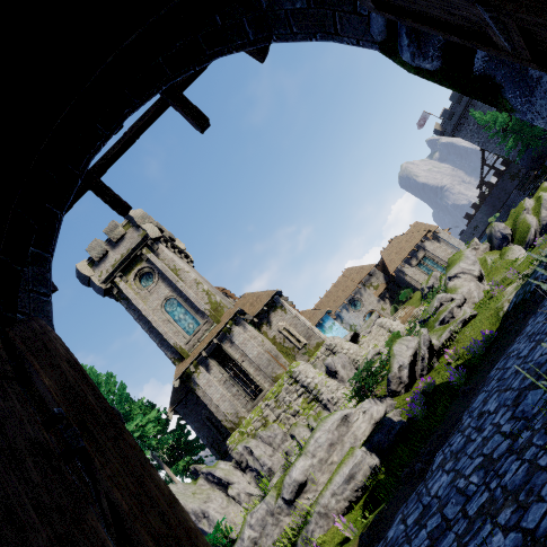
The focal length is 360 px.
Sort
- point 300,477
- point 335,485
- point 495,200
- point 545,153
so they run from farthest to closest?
point 495,200 → point 545,153 → point 300,477 → point 335,485

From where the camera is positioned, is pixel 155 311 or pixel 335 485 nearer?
pixel 335 485

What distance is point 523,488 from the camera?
130 inches

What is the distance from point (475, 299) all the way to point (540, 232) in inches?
299

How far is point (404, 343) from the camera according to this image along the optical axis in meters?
16.1

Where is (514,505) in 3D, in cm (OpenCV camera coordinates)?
(224, 217, 322)

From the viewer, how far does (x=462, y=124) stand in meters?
57.5

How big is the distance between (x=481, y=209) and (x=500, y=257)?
145 feet

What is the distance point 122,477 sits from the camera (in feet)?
2.64

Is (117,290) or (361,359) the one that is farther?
(117,290)

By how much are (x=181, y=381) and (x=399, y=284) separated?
29959 mm

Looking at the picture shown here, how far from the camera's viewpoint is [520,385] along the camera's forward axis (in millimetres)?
5449

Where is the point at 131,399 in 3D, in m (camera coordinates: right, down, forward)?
(-12.43, 11.14, 31.83)

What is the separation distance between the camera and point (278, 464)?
19875 mm

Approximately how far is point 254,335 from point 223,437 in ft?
26.9

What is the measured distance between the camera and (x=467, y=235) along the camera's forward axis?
62583 millimetres

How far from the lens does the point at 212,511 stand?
19.5m

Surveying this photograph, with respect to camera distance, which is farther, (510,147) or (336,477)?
(510,147)

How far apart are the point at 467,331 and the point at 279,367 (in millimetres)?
12767

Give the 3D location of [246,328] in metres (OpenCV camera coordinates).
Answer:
(-1.97, 4.10, 26.31)

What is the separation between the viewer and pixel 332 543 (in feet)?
32.3

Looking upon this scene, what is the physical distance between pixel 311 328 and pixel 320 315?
15.6m

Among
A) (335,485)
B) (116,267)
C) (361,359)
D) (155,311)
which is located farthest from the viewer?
(116,267)
